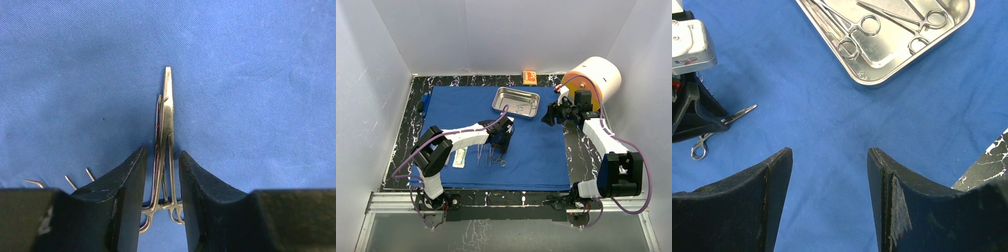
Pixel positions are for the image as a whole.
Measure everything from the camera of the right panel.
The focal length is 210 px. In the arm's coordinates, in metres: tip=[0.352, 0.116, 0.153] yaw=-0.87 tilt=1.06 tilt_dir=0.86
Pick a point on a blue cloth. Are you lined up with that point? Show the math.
Blue cloth: pixel (803, 94)
Where the gripper would land if lowered straight down: (857, 155)
Error right in the image ~ -0.078 m
Error up in the image ~ 0.088 m
Image right, in the arm's axes = (cos(yaw), sin(yaw)) = (cos(-0.87), sin(-0.87)) = (0.645, -0.764)
Image up, in the arm's axes = (-sin(yaw), cos(yaw)) = (0.764, 0.645)
Move = error right * image right + error up * image up = -0.078 * (0.645, -0.764) + 0.088 * (0.764, 0.645) = (0.017, 0.116) m
Goal = tip + move = (0.352, 0.116) + (0.017, 0.116) = (0.369, 0.232) m
Length of the move = sqrt(0.017**2 + 0.116**2) = 0.117 m
Lined up (within 0.02 m)? 0.117 >= 0.02, so no
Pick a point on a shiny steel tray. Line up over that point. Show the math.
Shiny steel tray: pixel (892, 47)
Where the gripper would land if lowered straight down: (857, 155)
Error right in the image ~ 0.051 m
Error up in the image ~ 0.146 m
Image right, in the arm's axes = (cos(yaw), sin(yaw)) = (cos(-0.87), sin(-0.87)) = (0.645, -0.764)
Image up, in the arm's axes = (-sin(yaw), cos(yaw)) = (0.764, 0.645)
Move = error right * image right + error up * image up = 0.051 * (0.645, -0.764) + 0.146 * (0.764, 0.645) = (0.144, 0.055) m
Goal = tip + move = (0.352, 0.116) + (0.144, 0.055) = (0.496, 0.171) m
Length of the move = sqrt(0.144**2 + 0.055**2) = 0.154 m
Lined up already (within 0.02 m)? 0.154 >= 0.02, so no
